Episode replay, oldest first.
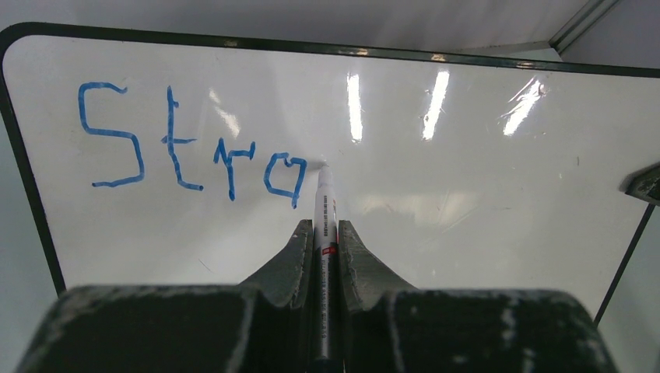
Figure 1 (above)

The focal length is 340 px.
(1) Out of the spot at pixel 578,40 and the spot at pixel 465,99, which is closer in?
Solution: From the camera's viewpoint, the closer of the spot at pixel 578,40 and the spot at pixel 465,99 is the spot at pixel 465,99.
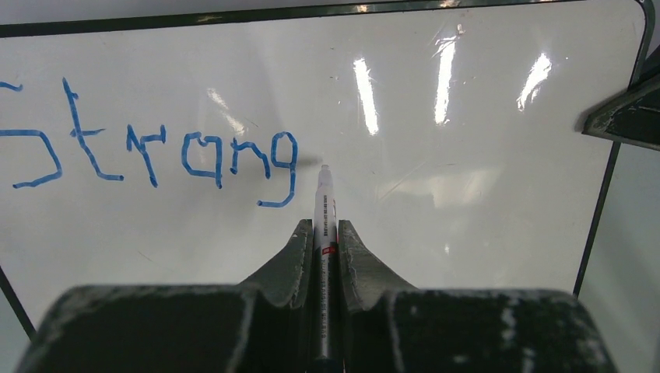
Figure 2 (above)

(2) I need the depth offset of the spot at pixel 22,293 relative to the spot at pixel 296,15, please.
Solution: Compared with the spot at pixel 296,15, the spot at pixel 22,293 is farther from the lens by 3.9cm.
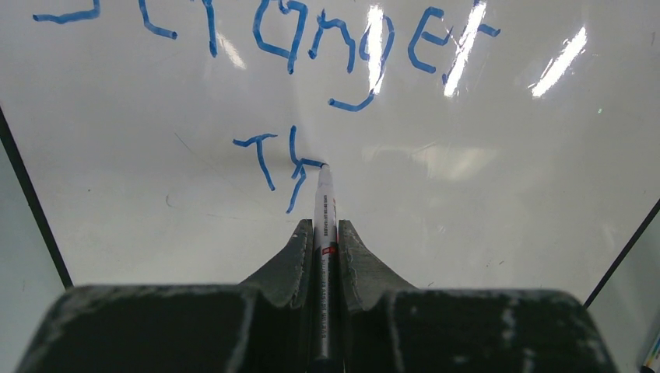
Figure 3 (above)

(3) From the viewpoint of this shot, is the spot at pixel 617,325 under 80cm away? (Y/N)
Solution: Y
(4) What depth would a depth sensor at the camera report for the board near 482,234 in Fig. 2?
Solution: Measured from the camera, the board near 482,234 in Fig. 2 is 24.8cm away.
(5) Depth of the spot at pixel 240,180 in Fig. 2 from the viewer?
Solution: As far as I can tell, the spot at pixel 240,180 in Fig. 2 is 20.9cm from the camera.
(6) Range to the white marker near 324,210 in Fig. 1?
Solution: The camera is separated from the white marker near 324,210 in Fig. 1 by 15.0cm.
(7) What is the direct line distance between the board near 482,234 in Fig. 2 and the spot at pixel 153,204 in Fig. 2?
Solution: In the real scene, the board near 482,234 in Fig. 2 and the spot at pixel 153,204 in Fig. 2 are separated by 22.9cm, point to point.
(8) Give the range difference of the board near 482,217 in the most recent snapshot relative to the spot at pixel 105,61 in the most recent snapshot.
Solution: The board near 482,217 in the most recent snapshot sits deeper in the scene than the spot at pixel 105,61 in the most recent snapshot, by 7.7cm.
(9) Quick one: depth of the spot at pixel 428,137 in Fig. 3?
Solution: The spot at pixel 428,137 in Fig. 3 has a depth from the camera of 20.2cm.
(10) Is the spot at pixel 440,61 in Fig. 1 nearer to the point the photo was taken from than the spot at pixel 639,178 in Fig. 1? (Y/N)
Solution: Y
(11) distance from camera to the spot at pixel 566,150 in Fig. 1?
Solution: As far as I can tell, the spot at pixel 566,150 in Fig. 1 is 22.8cm from the camera.
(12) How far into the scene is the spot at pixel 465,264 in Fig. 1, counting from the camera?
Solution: The z-distance from the camera to the spot at pixel 465,264 in Fig. 1 is 25.1cm.
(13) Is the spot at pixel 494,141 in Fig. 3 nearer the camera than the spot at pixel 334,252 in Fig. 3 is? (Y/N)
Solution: N
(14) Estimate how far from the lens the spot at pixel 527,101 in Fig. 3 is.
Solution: The spot at pixel 527,101 in Fig. 3 sits 19.6cm from the camera.
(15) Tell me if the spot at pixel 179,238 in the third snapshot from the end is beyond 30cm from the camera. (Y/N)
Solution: N
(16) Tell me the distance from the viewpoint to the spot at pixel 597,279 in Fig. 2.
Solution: The distance between the lens and the spot at pixel 597,279 in Fig. 2 is 35.6cm.
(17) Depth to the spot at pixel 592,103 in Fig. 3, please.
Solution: The spot at pixel 592,103 in Fig. 3 lies at roughly 20.1cm from the camera.
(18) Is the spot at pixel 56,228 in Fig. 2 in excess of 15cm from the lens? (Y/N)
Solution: Y
